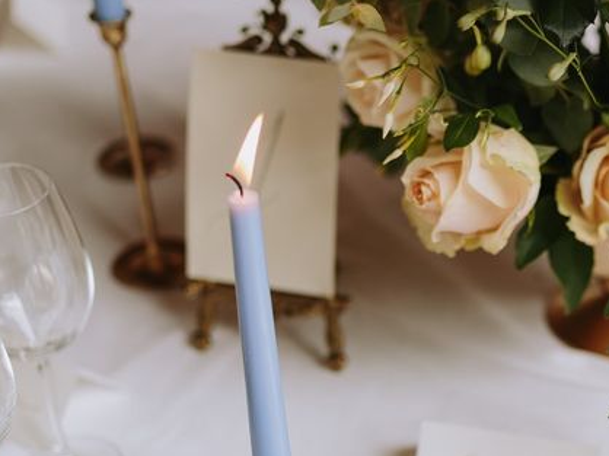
Say how far the gold card holder stand @ (x=280, y=300) is from the gold candlestick holder @ (x=150, y=248). [m] Answer: I get 0.14 m.
What's the depth to the gold footed vase (m)? Answer: Estimated at 1.41 m.
Distance from camera: which is greater, the place card @ (x=277, y=165) or the light blue taper candle @ (x=258, y=337)? Answer: The place card is more distant.
Say how far the surface at (x=533, y=18) is from the place card @ (x=277, y=165). [m] Answer: roughly 0.28 m
Compute the depth of the gold candlestick holder @ (x=150, y=248) in camera coordinates. [m] Answer: About 1.47 m from the camera.
Camera-to-gold card holder stand range (m)? Answer: The camera is 1.39 m from the gold card holder stand.
